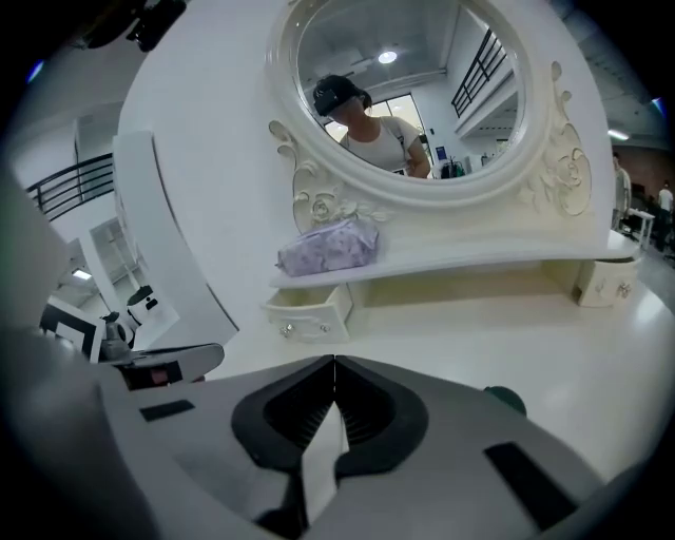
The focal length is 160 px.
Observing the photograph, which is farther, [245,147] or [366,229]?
[245,147]

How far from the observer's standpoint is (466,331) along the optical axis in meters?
0.17

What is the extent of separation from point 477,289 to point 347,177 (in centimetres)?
30.5

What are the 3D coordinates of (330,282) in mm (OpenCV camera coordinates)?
(-10, 8, 242)

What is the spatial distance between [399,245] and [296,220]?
230mm

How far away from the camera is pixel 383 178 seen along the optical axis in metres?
0.24

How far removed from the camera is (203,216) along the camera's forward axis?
0.54 metres

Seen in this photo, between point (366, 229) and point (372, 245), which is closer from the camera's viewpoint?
point (372, 245)

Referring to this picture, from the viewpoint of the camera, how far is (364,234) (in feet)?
0.75

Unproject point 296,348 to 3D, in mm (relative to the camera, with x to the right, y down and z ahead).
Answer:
(-68, 121, 251)

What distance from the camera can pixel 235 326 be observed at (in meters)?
0.96

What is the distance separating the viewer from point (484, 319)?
175 millimetres

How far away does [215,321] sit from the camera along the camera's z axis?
83.8cm

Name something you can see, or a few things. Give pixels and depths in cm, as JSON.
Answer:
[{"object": "drawer", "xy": [307, 312], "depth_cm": 21.5}]

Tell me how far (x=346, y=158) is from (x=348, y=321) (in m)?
0.29

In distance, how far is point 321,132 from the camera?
0.765 ft

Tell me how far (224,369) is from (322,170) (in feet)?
1.43

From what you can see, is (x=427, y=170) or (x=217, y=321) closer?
(x=427, y=170)
